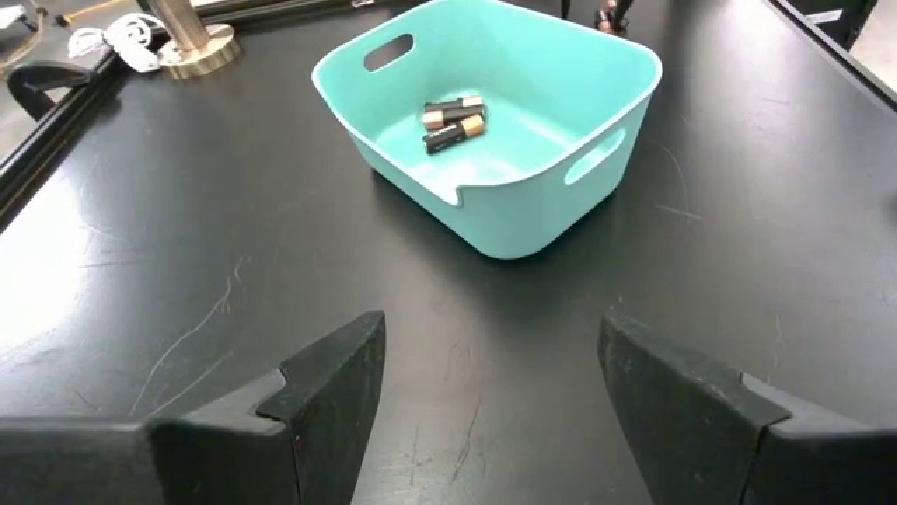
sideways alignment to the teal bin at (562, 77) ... 7.6 centimetres right.
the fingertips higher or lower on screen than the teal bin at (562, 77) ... Lower.
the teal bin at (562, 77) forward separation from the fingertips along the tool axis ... 29.1 centimetres.
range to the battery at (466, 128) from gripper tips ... 31.7 centimetres.
